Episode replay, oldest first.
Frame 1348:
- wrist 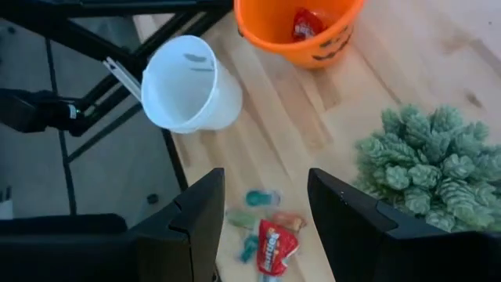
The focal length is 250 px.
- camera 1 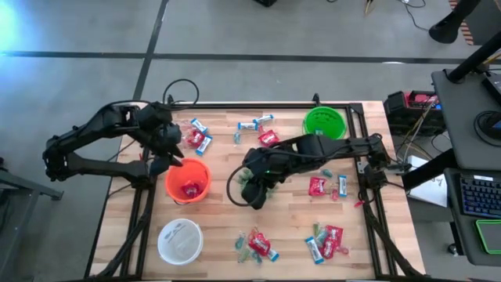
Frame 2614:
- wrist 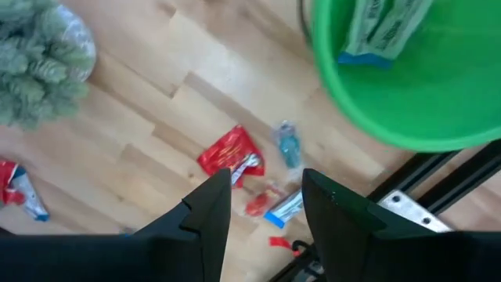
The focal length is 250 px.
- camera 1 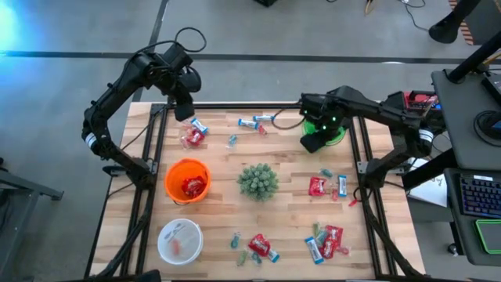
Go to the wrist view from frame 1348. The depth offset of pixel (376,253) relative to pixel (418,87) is -28.4 cm.
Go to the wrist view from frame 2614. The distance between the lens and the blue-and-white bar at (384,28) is 23.8 cm.
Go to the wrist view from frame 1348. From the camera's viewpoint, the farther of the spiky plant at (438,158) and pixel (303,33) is pixel (303,33).
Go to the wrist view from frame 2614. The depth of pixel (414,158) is 30.6 cm.
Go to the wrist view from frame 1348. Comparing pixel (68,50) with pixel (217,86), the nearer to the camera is pixel (217,86).
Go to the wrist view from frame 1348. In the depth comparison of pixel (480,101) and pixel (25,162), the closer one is pixel (480,101).
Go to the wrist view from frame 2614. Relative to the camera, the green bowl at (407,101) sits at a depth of 20.4 cm.
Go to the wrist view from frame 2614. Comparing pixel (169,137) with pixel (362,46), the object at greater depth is pixel (169,137).
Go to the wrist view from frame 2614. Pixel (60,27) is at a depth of 20.2 cm.
